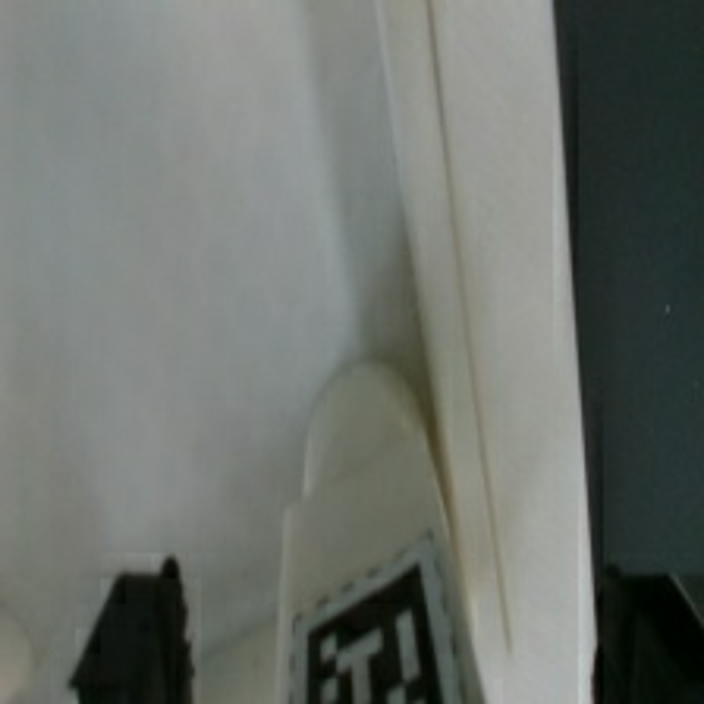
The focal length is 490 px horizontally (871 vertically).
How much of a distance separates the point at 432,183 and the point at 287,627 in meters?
0.05

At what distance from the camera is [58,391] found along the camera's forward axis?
0.402 ft

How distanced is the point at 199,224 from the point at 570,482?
0.09 metres

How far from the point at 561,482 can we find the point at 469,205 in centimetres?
4.3

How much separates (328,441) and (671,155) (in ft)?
0.32

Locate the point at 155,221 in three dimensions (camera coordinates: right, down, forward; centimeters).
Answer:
(-4.7, -1.6, 11.6)

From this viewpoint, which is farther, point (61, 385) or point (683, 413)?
point (683, 413)

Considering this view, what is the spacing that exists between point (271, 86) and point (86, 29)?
0.04 metres

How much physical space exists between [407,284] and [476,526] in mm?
37

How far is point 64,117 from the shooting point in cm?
10.9

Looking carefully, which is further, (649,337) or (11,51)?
(649,337)

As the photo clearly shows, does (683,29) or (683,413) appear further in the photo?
(683,413)

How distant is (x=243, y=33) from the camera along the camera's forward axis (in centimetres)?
10.9

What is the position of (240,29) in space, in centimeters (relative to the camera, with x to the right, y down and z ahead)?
(-2.5, -3.9, 10.9)

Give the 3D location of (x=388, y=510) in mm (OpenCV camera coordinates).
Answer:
(6, 18, 94)

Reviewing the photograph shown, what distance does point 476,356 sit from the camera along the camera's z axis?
10.2cm

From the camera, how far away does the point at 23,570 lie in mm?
133

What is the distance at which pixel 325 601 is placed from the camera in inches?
3.44

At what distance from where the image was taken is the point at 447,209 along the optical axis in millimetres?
95

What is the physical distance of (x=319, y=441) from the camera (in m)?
0.12

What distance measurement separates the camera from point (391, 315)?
12.6 cm
